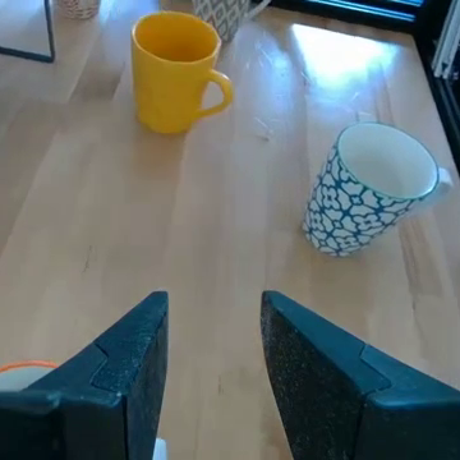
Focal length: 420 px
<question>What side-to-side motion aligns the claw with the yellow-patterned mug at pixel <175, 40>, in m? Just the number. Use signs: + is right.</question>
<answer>-0.011</answer>
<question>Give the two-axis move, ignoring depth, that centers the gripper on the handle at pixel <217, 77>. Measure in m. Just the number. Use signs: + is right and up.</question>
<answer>(0.033, 0.063)</answer>
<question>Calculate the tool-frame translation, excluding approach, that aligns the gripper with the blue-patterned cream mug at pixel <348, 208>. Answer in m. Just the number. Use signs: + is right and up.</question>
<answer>(0.131, -0.040)</answer>
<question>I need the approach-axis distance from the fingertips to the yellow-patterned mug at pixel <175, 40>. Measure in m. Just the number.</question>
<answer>0.400</answer>
